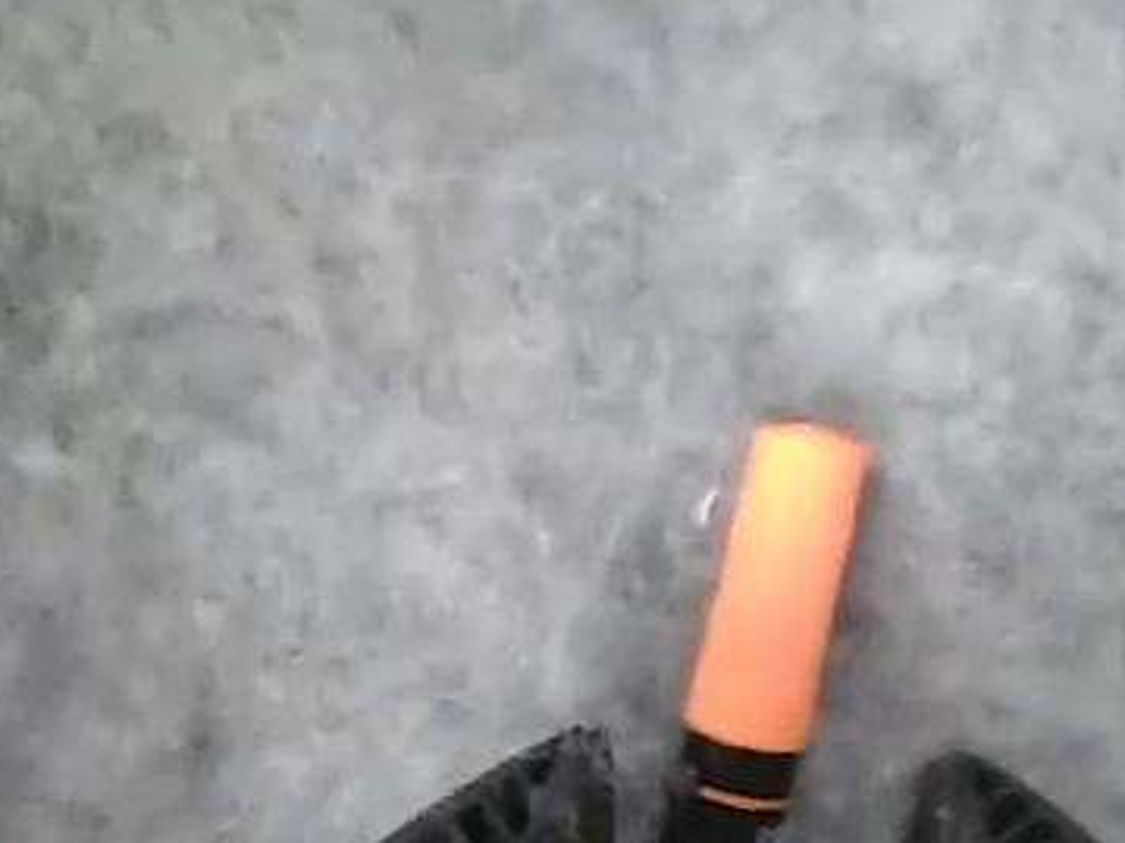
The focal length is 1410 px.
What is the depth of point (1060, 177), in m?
0.117
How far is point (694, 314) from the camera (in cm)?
11.9
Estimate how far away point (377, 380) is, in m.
0.121
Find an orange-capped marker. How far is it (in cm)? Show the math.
Position in the image: (769, 593)
Opposite edges: (741, 746), (814, 425)
Span in pixels = sqrt((814 - 741)**2 + (746 - 425)**2) = 329 px
Actual span ~ 2.7 cm
Distance = focal length * actual span / span in pixels = 1410 * 2.7 / 329 = 11.6 cm
